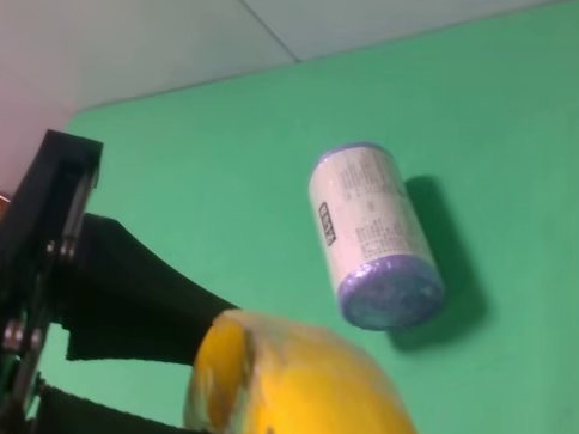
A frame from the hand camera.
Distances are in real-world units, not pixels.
Prompt: Between the spot at pixel column 576, row 193 and the spot at pixel column 68, row 112, what's the distance? No need to be exact.
Response: 626 millimeters

Prompt: Work out how far the spot at pixel column 576, row 193 is from the camera's viewpoint. No need to be exact.
Response: 417 millimeters

Prompt: If I'm looking through this camera, how far away is the spot at pixel column 36, row 67? No need to be exact.
Response: 779 millimeters

Prompt: Is the spot at pixel column 389, row 227 in excess of 750 millimeters from the lens? Write 1 for yes and 0 for no.
Response: 0

Prompt: Find the difference in distance from the camera, the spot at pixel column 68, row 112 versus the spot at pixel column 520, row 242. No need to be exact.
Response: 445 millimeters

